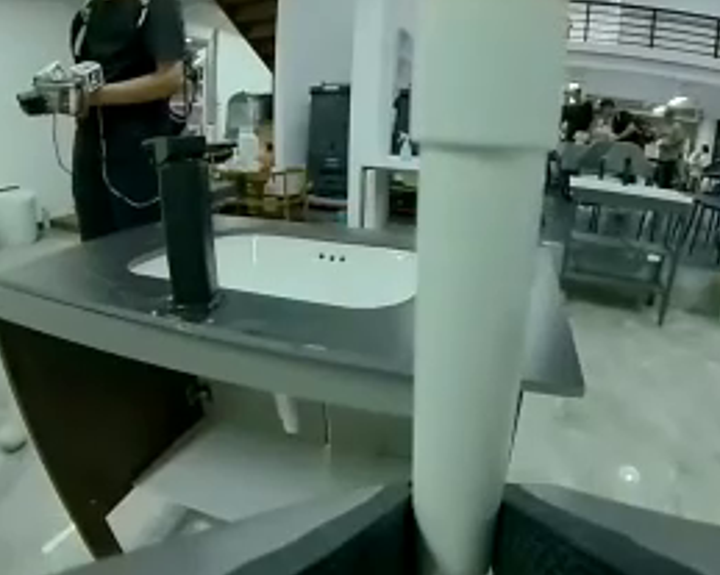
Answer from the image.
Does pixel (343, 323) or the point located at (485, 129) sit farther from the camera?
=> Pixel (343, 323)
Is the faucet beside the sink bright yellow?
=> No, it is black.
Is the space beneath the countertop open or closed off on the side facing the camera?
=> It is open.
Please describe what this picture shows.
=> A pale cylindrical object is held between dark gripper fingers in front of a dark countertop with a white sink, while a person in dark clothing holds a device nearby and other people and furniture appear in a large room behind.
